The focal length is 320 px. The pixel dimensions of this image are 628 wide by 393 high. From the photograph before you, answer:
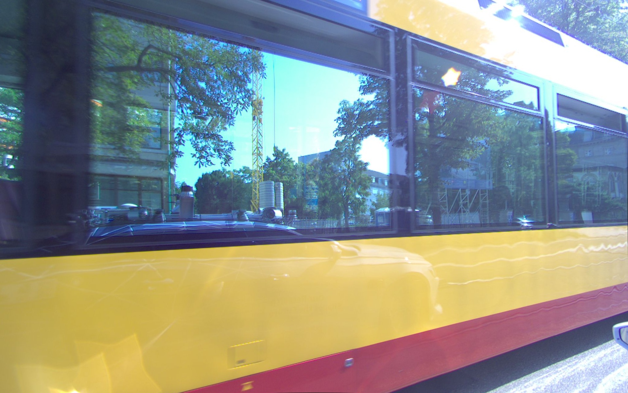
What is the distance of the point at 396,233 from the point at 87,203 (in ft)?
5.41

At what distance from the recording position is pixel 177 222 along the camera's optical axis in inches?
149

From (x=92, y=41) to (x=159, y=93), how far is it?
2570 mm

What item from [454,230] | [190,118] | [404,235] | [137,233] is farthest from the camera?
[190,118]

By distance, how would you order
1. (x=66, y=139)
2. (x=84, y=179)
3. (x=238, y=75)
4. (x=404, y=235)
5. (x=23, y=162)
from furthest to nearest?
1. (x=404, y=235)
2. (x=238, y=75)
3. (x=84, y=179)
4. (x=23, y=162)
5. (x=66, y=139)

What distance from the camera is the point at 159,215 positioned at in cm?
373

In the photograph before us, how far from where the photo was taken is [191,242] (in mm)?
3844

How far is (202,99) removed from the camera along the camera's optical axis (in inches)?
147

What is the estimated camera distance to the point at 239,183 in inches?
64.1

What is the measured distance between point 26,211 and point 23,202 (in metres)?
0.04

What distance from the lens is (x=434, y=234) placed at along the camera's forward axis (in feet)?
7.23

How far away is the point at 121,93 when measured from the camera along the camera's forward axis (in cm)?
345

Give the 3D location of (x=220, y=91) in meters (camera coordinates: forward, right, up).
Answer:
(1.48, -0.44, 0.47)

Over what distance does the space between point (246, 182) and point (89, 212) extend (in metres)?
0.70

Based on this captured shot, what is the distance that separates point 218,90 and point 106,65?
0.44m

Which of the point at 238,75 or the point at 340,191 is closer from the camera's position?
the point at 238,75

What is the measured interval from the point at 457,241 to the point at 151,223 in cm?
323

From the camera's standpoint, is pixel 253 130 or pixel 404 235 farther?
pixel 404 235

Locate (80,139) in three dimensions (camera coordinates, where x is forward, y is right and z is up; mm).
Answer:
(1290, -945, 228)

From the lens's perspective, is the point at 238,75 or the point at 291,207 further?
the point at 291,207

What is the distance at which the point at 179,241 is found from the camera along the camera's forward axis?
12.5 feet

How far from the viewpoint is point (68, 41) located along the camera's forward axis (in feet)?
4.27

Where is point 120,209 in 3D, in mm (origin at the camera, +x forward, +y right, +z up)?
(1352, -824, -43)
